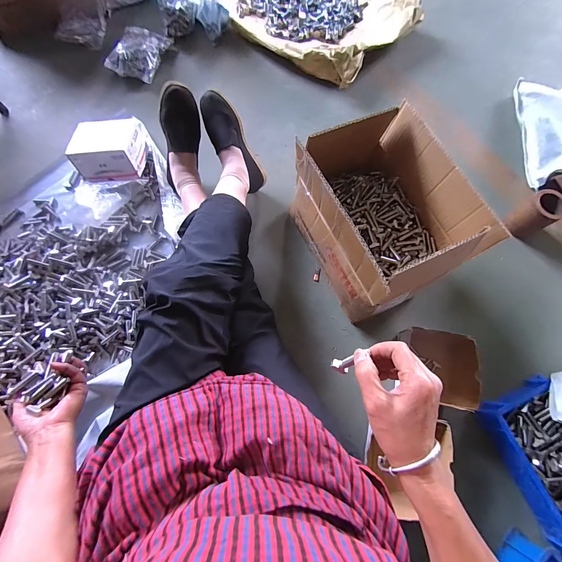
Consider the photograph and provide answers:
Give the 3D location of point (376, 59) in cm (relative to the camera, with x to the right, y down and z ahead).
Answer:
(32.3, -74.5, 96.8)

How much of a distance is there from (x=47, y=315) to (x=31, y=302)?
50mm

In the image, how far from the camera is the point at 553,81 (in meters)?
0.970

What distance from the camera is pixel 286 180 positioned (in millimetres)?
806

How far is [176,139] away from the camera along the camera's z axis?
67.7cm

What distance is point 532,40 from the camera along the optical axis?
42.52 inches

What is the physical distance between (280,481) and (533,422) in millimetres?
562

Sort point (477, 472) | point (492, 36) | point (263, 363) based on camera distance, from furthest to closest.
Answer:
1. point (492, 36)
2. point (477, 472)
3. point (263, 363)

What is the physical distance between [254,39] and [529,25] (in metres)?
1.052

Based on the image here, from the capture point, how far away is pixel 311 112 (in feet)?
2.896

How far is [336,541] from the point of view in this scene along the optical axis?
225 mm

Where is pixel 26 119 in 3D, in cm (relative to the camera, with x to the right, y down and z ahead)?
(-77.4, -49.1, 87.6)

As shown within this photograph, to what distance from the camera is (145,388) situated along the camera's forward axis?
0.370m

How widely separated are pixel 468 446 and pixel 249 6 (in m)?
1.510

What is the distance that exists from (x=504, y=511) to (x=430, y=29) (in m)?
1.512

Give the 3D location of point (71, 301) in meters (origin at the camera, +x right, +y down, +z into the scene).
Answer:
(-0.480, 0.046, 0.660)

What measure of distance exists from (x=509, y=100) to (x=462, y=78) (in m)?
0.170

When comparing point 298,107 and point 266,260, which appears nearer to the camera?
point 266,260

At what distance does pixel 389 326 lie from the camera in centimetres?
70.1

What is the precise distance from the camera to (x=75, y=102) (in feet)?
3.004

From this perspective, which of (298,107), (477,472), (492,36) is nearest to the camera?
(477,472)

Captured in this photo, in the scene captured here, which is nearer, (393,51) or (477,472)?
(477,472)
